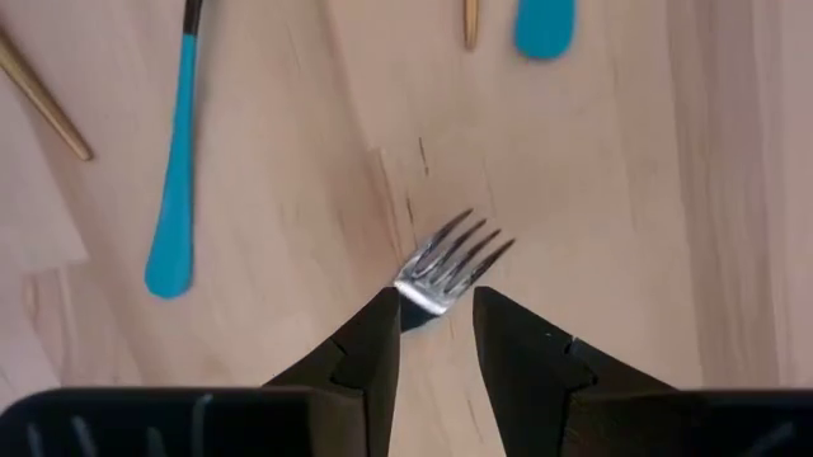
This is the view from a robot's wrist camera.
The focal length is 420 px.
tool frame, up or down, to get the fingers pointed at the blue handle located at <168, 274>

Move the gripper down.

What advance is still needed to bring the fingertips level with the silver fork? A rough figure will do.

The silver fork: 6 centimetres.

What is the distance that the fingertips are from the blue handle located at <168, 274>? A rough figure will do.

I estimate 14 centimetres.

